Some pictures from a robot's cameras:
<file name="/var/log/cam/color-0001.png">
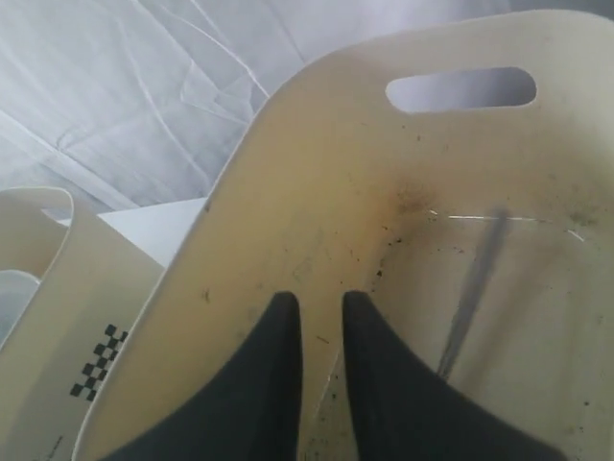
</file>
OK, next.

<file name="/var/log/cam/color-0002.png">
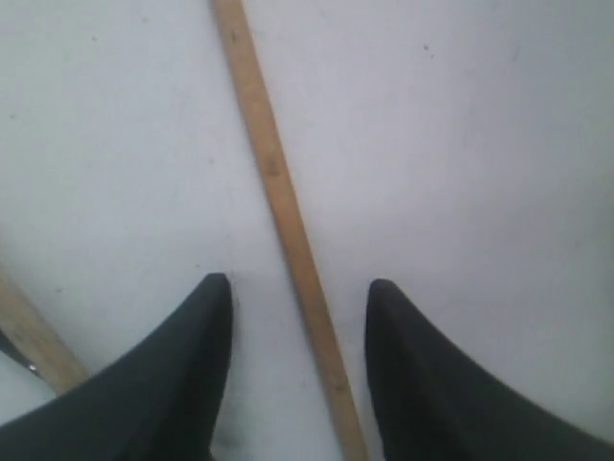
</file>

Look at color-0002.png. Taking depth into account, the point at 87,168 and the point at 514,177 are 4.2 inches apart.
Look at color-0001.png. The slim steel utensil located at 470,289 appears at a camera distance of 11.7 inches.
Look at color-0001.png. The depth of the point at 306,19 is 14.8 inches.
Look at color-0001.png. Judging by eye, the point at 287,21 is 14.9 inches from the camera.
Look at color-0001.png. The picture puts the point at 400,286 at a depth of 12.6 inches.
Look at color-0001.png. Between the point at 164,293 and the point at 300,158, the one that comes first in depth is the point at 164,293.
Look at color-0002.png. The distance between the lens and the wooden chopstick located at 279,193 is 4.5 inches.
